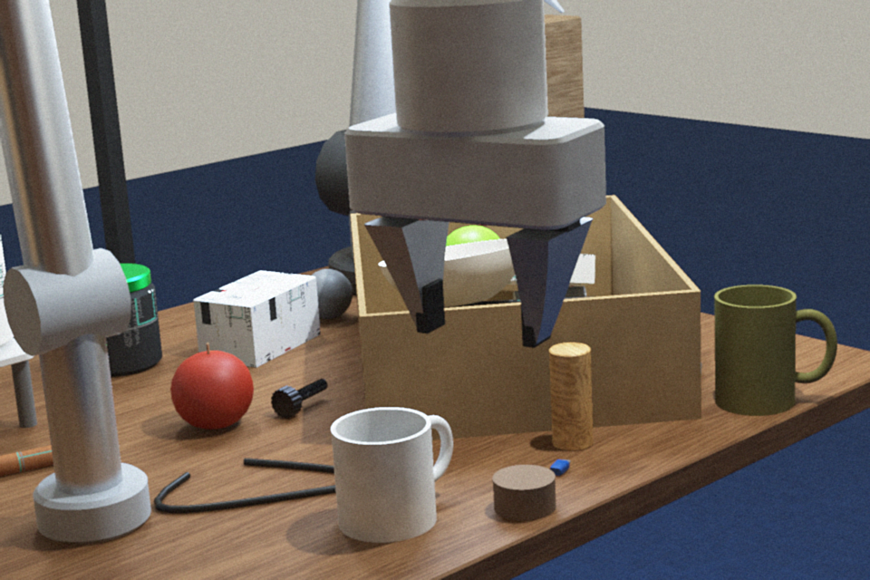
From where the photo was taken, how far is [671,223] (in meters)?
4.999

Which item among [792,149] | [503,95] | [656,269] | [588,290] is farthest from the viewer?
[792,149]

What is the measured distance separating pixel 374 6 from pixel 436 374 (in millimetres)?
596

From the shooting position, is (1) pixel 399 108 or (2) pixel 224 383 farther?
(2) pixel 224 383

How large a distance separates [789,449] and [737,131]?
11.844 feet

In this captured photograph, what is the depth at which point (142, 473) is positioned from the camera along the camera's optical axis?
3.983 feet

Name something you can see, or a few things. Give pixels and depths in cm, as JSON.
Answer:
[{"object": "plug", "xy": [560, 467], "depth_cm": 124.6}, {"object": "bolt", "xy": [293, 399], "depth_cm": 140.2}]

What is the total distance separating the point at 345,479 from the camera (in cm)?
114.3

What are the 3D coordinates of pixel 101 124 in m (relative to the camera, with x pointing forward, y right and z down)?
(2.810, -0.625, -0.309)

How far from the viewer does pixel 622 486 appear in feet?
4.003

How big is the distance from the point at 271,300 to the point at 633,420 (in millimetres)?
428

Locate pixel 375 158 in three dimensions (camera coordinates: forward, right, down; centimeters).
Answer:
(72.2, -2.9, -6.3)

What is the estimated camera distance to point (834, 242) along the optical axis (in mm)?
4649

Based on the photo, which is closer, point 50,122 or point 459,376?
point 50,122

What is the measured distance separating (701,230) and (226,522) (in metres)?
3.848

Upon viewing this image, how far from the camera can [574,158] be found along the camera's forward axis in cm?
68.5

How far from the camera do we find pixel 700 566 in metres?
2.612

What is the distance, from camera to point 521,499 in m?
1.162
